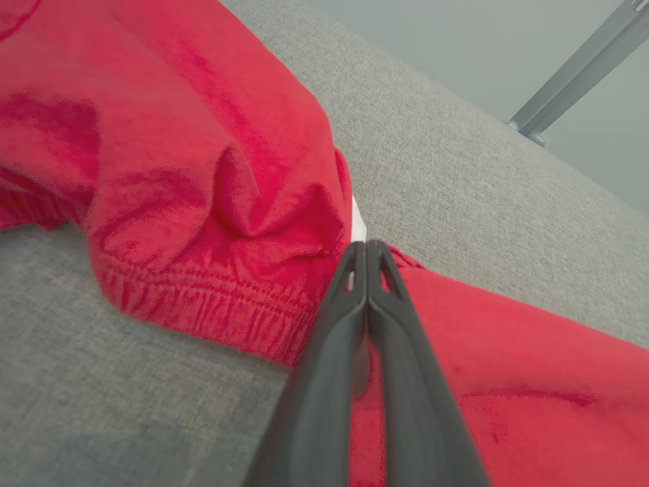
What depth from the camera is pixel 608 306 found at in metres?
0.188

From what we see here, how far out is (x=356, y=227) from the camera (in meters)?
0.149

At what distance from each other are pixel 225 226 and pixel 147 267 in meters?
0.023

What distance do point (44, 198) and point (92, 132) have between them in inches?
1.76

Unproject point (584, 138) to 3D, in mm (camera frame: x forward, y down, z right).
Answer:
(552, -194, 479)

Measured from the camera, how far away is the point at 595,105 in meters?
0.502

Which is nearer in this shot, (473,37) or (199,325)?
(199,325)

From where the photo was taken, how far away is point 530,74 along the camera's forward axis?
19.55 inches

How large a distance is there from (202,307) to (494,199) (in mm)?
186

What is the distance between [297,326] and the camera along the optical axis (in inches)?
4.00

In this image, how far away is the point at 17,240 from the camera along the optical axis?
11.4cm

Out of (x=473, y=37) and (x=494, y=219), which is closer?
(x=494, y=219)

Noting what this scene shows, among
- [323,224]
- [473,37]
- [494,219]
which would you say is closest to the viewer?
[323,224]

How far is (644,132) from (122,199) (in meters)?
0.758

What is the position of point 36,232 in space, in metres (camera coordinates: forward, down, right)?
(0.117, -0.004, -0.097)

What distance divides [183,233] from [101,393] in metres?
0.059

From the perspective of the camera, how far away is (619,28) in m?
0.410

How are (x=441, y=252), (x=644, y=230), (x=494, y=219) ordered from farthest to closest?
(x=644, y=230) > (x=494, y=219) > (x=441, y=252)

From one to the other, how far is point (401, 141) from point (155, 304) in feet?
0.542

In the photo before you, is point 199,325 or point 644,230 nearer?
point 199,325

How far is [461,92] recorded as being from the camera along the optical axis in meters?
0.557

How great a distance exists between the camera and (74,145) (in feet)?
0.244

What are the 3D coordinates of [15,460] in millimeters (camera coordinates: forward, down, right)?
(91, 58, -83)
